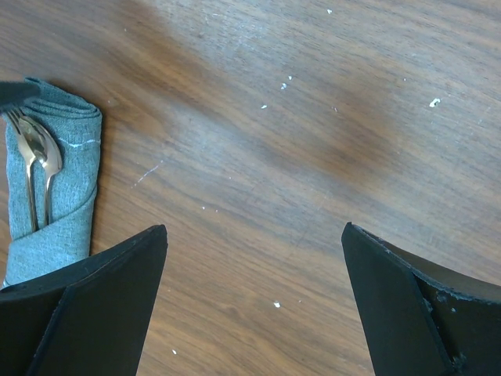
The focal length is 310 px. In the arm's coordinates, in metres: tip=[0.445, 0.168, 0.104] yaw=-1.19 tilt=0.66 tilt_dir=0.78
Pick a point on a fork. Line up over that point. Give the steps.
Fork: pixel (23, 152)
Going straight down, the gripper lands at: (289, 186)
Gap right in the picture ≈ -0.230 m
Gap up in the picture ≈ 0.019 m
Picture right, in the arm's axes = (cos(yaw), sin(yaw)) = (cos(-1.19), sin(-1.19)) = (0.372, -0.928)
Picture up, in the arm's axes = (-sin(yaw), cos(yaw)) = (0.928, 0.372)
Move = gap right × picture right + gap up × picture up = -0.230 × (0.372, -0.928) + 0.019 × (0.928, 0.372) = (-0.068, 0.221) m
Goal = tip + move = (0.445, 0.168) + (-0.068, 0.221) = (0.377, 0.389) m
Length of the move = √((-0.068)² + 0.221²) = 0.231 m
Lined up before moving (within 0.02 m)? 0.231 ≥ 0.02, so no
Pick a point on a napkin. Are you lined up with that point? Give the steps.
Napkin: pixel (59, 244)
Going straight down, the gripper lands at: (289, 186)
Gap right in the picture ≈ -0.214 m
Gap up in the picture ≈ -0.068 m
Picture right, in the arm's axes = (cos(yaw), sin(yaw)) = (cos(-1.19), sin(-1.19)) = (0.372, -0.928)
Picture up, in the arm's axes = (-sin(yaw), cos(yaw)) = (0.928, 0.372)
Move = gap right × picture right + gap up × picture up = -0.214 × (0.372, -0.928) + (-0.068) × (0.928, 0.372) = (-0.143, 0.173) m
Goal = tip + move = (0.445, 0.168) + (-0.143, 0.173) = (0.302, 0.341) m
Length of the move = √((-0.143)² + 0.173²) = 0.224 m
Lined up (within 0.02 m)? 0.224 ≥ 0.02, so no
